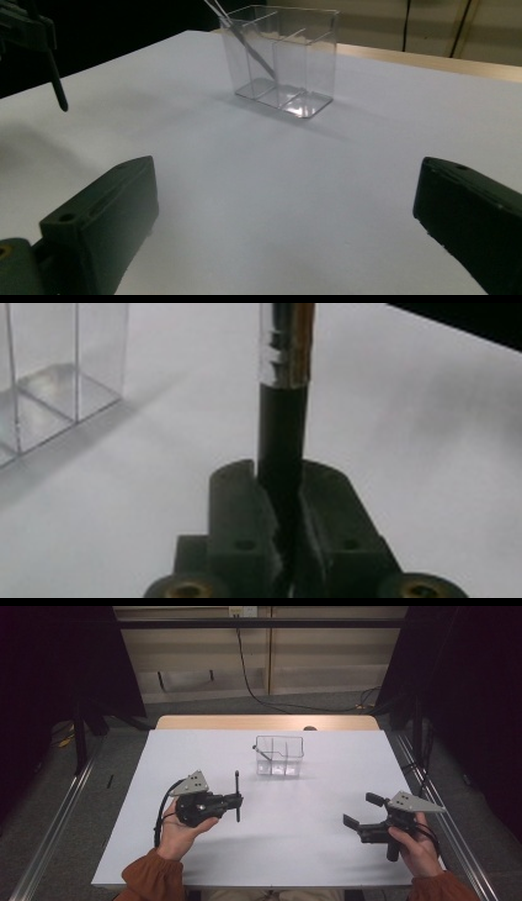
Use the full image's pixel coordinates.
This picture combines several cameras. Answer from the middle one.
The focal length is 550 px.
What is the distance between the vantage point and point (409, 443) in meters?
0.37

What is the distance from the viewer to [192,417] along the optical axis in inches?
13.46

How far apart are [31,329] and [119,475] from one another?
0.09 m

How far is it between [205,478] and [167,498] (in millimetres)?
27

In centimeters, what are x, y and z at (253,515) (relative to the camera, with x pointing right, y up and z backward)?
(-0.1, -1.0, -8.4)

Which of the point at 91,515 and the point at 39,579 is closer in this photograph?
the point at 39,579

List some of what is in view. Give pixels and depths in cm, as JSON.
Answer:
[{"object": "slim black makeup brush", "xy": [286, 359], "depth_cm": 8.2}]

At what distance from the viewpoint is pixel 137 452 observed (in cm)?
30.5

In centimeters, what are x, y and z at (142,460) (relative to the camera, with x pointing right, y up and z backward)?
(-6.6, -0.6, -30.1)

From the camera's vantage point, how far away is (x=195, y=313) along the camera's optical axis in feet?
1.50

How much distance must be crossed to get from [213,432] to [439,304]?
782mm

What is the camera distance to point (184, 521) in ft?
0.89

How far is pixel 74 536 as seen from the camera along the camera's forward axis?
0.813 ft

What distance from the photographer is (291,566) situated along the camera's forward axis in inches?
3.75

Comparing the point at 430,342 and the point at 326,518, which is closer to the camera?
the point at 326,518

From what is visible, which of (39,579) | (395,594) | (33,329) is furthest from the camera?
(33,329)

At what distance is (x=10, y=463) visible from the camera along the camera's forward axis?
27.5 centimetres

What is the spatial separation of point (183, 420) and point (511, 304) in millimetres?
786
